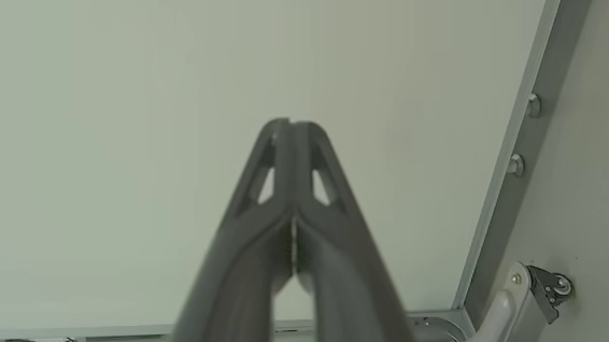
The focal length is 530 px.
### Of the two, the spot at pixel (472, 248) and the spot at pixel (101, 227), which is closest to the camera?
spot at pixel (101, 227)

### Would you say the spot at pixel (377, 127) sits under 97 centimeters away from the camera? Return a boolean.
true

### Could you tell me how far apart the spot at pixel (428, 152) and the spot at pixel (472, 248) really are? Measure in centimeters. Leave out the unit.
22.4

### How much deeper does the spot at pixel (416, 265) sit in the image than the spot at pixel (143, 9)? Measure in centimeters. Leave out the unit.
31.5

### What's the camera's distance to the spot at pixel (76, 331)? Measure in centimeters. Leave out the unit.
91.6

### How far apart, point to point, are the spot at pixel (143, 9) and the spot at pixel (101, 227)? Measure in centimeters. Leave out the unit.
35.0

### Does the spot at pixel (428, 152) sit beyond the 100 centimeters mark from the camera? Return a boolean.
false

